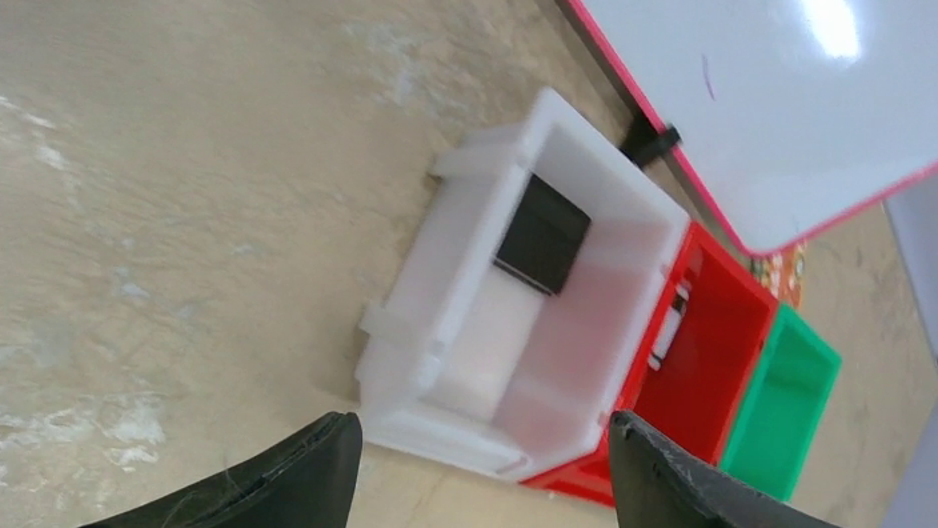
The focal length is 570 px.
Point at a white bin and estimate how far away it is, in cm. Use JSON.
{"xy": [493, 366], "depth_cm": 35.7}
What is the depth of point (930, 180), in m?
0.618
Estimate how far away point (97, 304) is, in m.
0.233
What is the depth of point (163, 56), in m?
0.230
